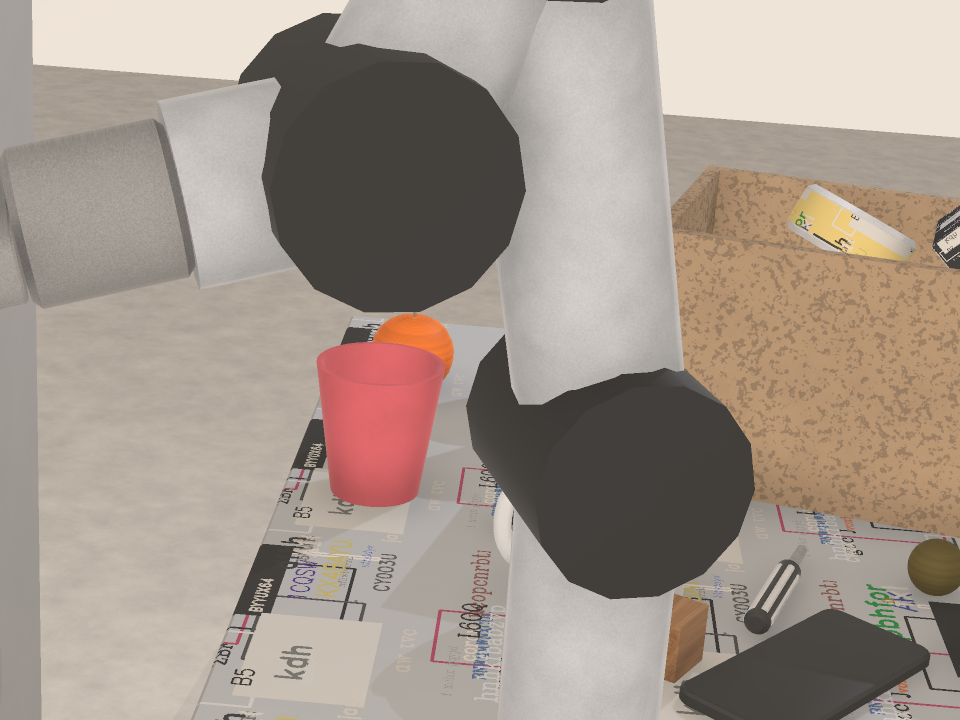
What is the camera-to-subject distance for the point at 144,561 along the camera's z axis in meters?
2.523

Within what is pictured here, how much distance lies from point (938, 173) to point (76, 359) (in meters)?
2.864

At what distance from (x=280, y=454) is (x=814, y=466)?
1842mm

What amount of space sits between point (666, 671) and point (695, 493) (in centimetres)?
27.5

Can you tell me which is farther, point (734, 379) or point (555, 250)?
point (734, 379)

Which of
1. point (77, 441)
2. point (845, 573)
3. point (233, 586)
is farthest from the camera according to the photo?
point (77, 441)

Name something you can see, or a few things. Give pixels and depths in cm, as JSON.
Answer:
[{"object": "can", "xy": [846, 227], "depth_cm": 119.3}, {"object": "phone", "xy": [807, 672], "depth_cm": 94.6}]

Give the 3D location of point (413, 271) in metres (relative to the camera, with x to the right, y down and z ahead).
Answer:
(-0.023, -0.031, 0.625)

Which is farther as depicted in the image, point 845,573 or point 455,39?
point 845,573

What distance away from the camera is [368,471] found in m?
1.114

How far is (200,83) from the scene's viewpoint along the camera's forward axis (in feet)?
18.681

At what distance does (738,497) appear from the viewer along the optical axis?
698 mm

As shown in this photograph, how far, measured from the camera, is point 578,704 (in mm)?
731

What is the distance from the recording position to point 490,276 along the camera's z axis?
393.2cm

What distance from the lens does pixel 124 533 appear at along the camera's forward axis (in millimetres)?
2603

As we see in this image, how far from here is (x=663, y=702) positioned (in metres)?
0.923

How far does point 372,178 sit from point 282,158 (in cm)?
3.2

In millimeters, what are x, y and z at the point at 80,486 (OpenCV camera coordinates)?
(-605, 192, 2746)
